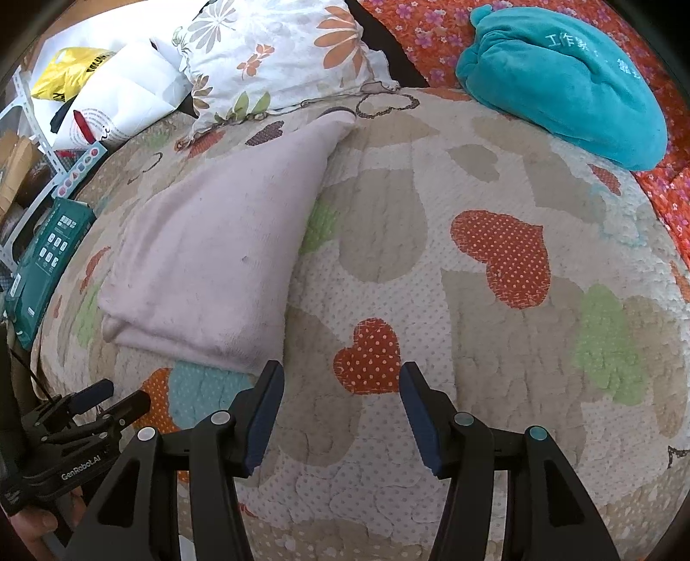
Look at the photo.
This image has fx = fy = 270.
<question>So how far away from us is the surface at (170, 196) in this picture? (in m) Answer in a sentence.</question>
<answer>That's 0.201 metres.</answer>
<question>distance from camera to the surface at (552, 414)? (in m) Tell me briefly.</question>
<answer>Somewhere near 0.101 metres.</answer>
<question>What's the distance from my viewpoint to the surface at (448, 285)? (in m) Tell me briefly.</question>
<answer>Approximately 0.159 metres.</answer>
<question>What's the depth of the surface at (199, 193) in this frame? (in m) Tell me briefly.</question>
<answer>Roughly 0.191 metres.</answer>
